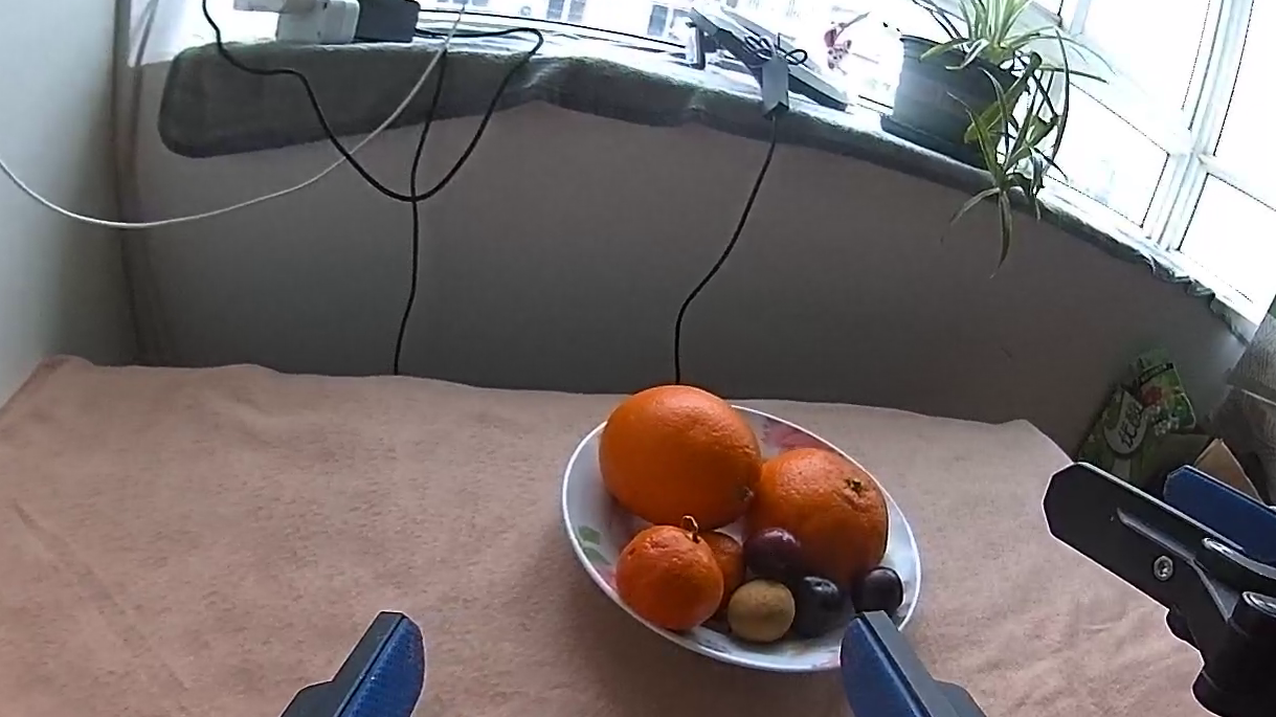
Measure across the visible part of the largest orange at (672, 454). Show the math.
Real size ≈ 7.2 cm
Edge pixels: (599, 446), (760, 465)
Size in the image = sqrt((760 - 599)^2 + (465 - 446)^2) = 162 px
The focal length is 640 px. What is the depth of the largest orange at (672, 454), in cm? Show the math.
Distance = focal length * real size / size in the image = 640 * 7.2 / 162 = 28.4 cm
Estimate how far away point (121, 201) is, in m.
0.381
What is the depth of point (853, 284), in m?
0.561
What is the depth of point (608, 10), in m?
1.050
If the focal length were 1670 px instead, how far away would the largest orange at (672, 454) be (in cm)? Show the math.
Distance = focal length * real size / size in the image = 1670 * 7.2 / 162 = 74.2 cm
